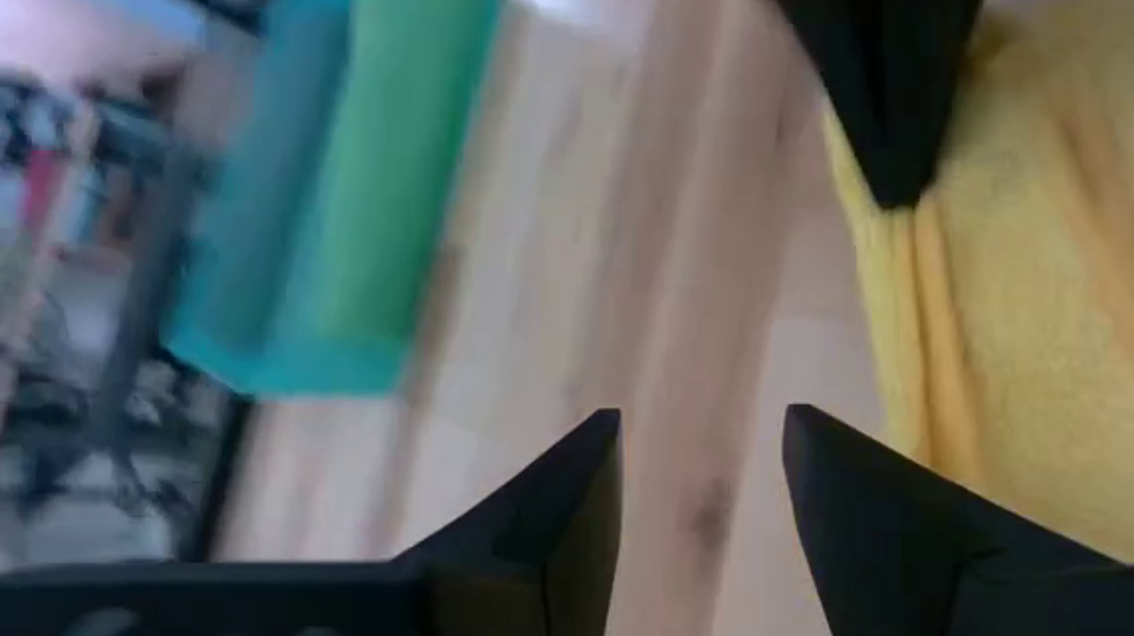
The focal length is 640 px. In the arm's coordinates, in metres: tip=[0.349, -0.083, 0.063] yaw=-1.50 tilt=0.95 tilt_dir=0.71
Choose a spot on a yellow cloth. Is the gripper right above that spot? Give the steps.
Yellow cloth: pixel (1063, 280)
Spot straight below the gripper: (876, 480)
Gap right in the image ≈ 0.052 m
Gap up in the image ≈ 0.038 m
Image right, in the arm's axes = (cos(yaw), sin(yaw)) = (cos(-1.50), sin(-1.50)) = (0.071, -0.997)
Image up, in the arm's axes = (-sin(yaw), cos(yaw)) = (0.997, 0.071)
Move = gap right × image right + gap up × image up = 0.052 × (0.071, -0.997) + 0.038 × (0.997, 0.071) = (0.042, -0.049) m
Target = tip + move = (0.349, -0.083) + (0.042, -0.049) = (0.391, -0.132) m
Length of the move = √(0.042² + (-0.049)²) = 0.065 m
Lined up (within 0.02 m)? 0.065 ≥ 0.02, so no
